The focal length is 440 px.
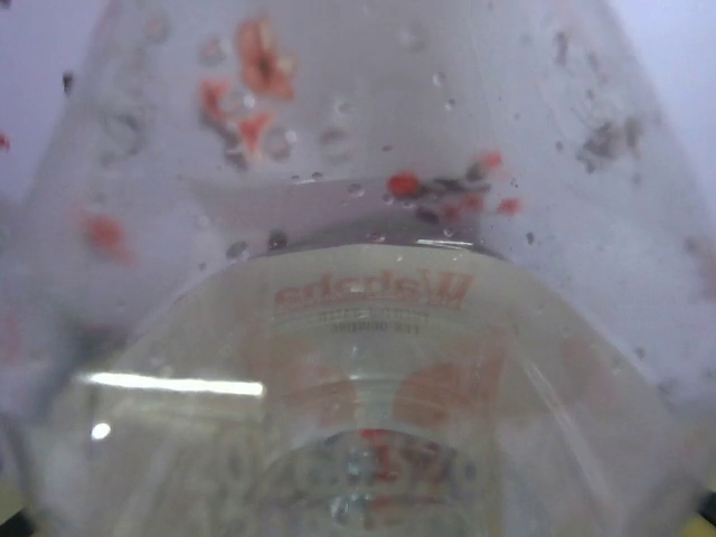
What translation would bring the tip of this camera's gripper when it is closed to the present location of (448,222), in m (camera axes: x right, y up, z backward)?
(0.080, 0.081, -0.318)

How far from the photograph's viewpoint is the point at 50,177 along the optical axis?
52.3 cm

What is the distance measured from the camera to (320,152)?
0.400 m

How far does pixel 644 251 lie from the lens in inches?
14.70

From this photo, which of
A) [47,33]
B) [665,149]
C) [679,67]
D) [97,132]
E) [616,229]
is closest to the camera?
[679,67]

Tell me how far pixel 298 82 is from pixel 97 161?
26.8 cm

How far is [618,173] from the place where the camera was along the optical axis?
33.7 cm

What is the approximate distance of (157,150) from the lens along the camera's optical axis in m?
0.446

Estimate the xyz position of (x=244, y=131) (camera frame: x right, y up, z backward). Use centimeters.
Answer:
(-10.9, 12.9, -40.6)

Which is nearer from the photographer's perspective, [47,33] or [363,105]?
[363,105]

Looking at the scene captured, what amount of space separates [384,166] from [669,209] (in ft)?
0.768

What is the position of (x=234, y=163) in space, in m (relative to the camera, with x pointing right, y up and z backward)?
(-0.127, 0.106, -0.436)

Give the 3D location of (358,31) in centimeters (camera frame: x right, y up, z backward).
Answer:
(-0.2, 17.6, -32.0)

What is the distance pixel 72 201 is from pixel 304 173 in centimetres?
33.0

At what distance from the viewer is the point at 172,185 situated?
18.76 inches

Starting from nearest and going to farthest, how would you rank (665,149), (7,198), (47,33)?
(665,149) < (47,33) < (7,198)

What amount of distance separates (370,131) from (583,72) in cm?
16.4

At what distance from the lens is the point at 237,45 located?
1.155 ft

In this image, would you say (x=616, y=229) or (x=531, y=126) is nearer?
(x=531, y=126)

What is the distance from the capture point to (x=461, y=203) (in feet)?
1.293

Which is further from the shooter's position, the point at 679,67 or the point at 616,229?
the point at 616,229

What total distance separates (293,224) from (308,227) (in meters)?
0.017

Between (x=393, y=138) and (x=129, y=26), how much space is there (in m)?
0.245

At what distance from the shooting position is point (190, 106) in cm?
40.4

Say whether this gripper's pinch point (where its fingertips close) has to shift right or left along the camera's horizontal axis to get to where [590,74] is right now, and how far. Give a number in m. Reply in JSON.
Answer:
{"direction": "right", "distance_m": 0.156}

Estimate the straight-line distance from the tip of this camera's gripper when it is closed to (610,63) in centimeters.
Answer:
31.0
